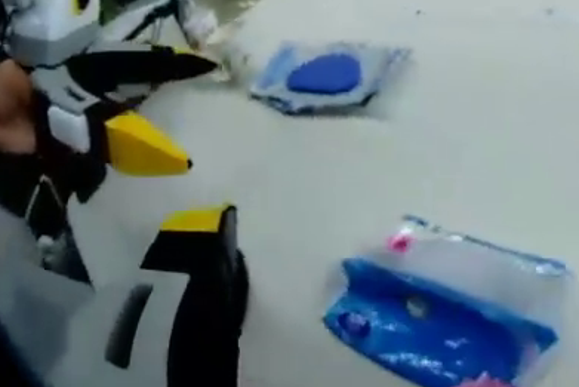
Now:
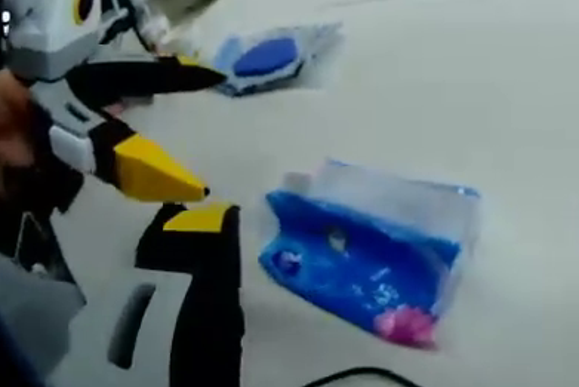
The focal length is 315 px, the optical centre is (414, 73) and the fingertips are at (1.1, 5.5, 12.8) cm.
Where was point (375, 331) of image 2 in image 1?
out of view
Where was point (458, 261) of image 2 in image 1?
[554, 344]
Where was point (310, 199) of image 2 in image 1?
[394, 272]
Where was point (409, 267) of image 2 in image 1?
[493, 339]
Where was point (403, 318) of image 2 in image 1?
out of view
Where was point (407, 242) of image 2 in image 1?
[501, 322]
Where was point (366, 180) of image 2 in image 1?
[450, 249]
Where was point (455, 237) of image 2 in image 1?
[552, 320]
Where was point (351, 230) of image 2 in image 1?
[434, 301]
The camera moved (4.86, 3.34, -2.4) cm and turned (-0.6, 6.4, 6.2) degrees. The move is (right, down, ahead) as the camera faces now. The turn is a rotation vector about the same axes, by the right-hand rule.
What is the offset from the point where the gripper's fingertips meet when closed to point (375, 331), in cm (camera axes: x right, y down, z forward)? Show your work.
Match in image 1: out of view, so can't triangulate
Depth by eye: about 13.3 cm
Right of the camera: about -2.2 cm
Down from the camera: about 14.6 cm
Offset = (right, down, depth) - fingertips = (-2.2, 14.6, 13.3) - (1.1, 5.5, 12.8) = (-3.3, 9.1, 0.5) cm
Between the fingers? no
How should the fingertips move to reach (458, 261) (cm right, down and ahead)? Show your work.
Match in image 1: (554, 344)
Lens distortion: too large to triangulate
Depth by eye: about 13.6 cm
Right of the camera: about 2.2 cm
Down from the camera: about 9.4 cm
Offset = (right, down, depth) - fingertips = (2.2, 9.4, 13.6) - (1.1, 5.5, 12.8) = (1.1, 3.9, 0.8) cm
Between the fingers? no
